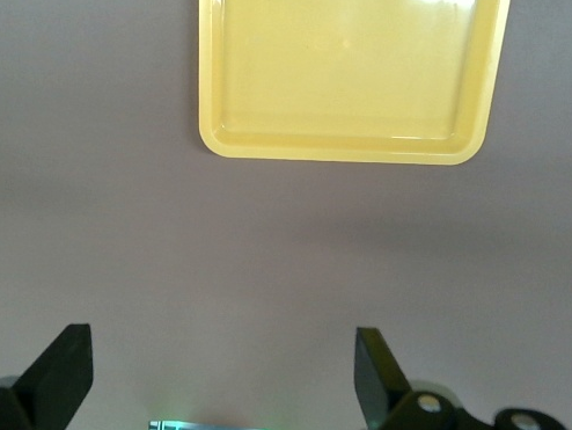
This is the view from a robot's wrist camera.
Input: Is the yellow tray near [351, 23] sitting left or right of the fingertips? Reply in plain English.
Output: The yellow tray lies to the gripper's right.
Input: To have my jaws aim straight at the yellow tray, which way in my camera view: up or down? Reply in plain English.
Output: For the jaws to point directly at the yellow tray, the camera frame direction is up.
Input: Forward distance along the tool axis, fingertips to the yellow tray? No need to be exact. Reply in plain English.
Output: The fingertips would draw level with the yellow tray after a forward move of 37 cm.
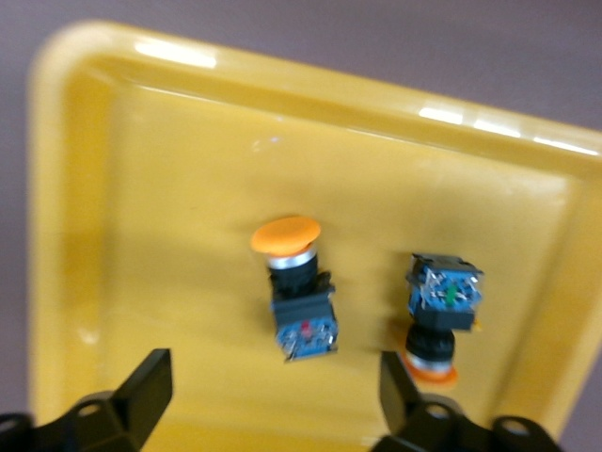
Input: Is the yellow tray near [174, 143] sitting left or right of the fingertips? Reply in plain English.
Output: The yellow tray lies to the gripper's left.
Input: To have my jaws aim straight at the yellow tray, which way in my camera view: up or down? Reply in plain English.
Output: For the jaws to point directly at the yellow tray, the camera frame direction is up.
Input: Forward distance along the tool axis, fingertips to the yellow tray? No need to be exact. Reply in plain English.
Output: The fingertips would draw level with the yellow tray after a forward move of 5 cm.
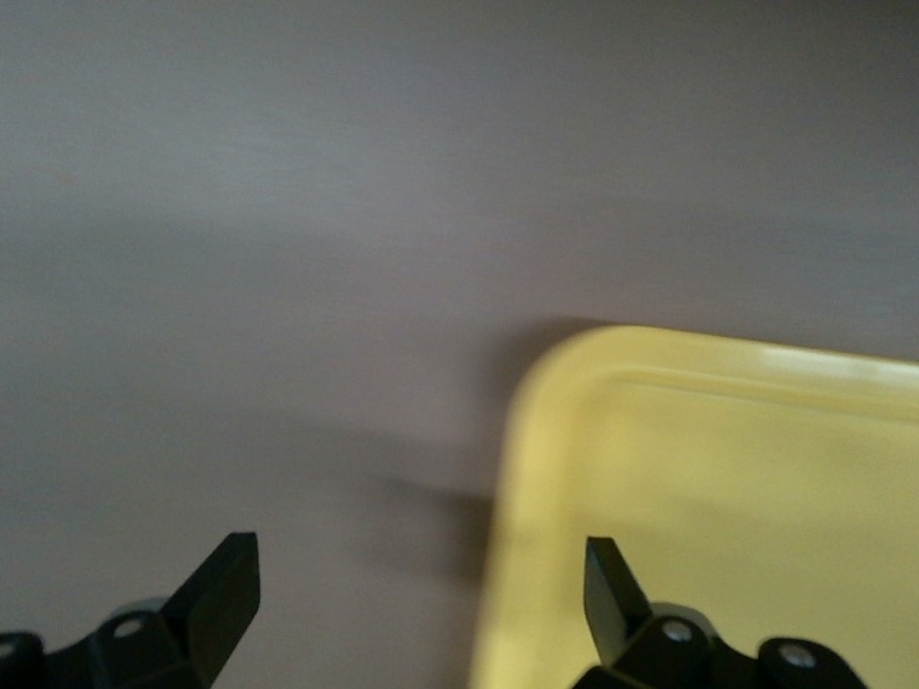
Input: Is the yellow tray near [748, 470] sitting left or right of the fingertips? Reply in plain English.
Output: The yellow tray lies to the gripper's right.
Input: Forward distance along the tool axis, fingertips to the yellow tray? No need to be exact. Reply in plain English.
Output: The fingertips would draw level with the yellow tray after a forward move of 4 cm.
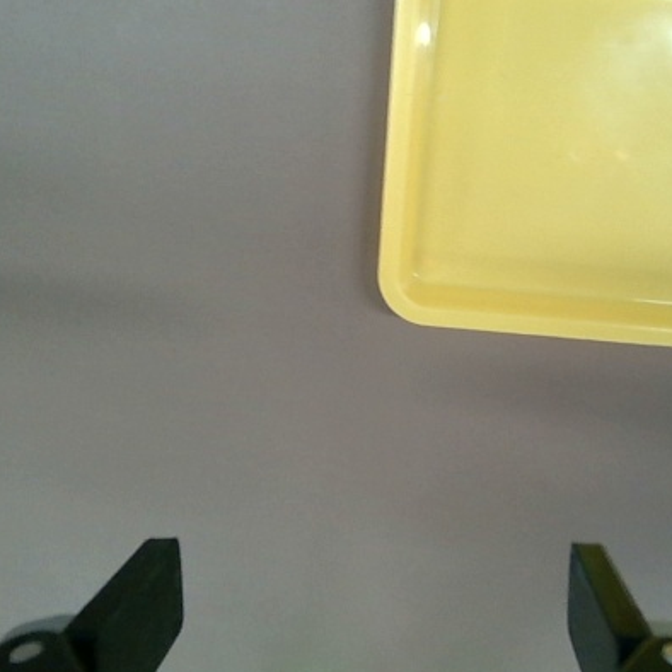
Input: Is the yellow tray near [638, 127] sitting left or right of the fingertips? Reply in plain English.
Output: The yellow tray lies to the gripper's right.
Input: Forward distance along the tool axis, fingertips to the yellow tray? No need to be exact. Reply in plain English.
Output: The fingertips would draw level with the yellow tray after a forward move of 32 cm.
